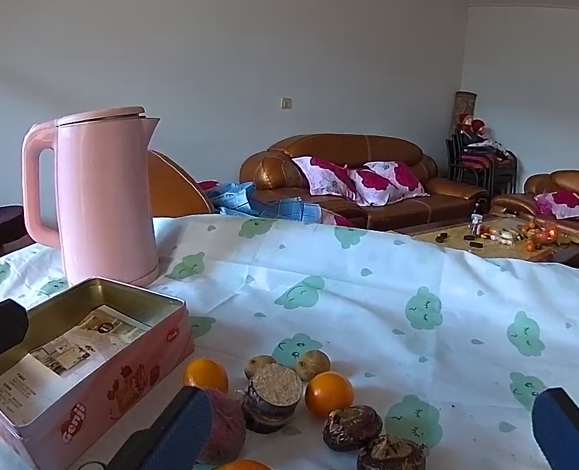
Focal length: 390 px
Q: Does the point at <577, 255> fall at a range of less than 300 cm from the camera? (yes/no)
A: Yes
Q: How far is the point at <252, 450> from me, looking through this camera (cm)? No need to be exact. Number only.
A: 23
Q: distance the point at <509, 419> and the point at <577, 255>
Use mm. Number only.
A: 2038
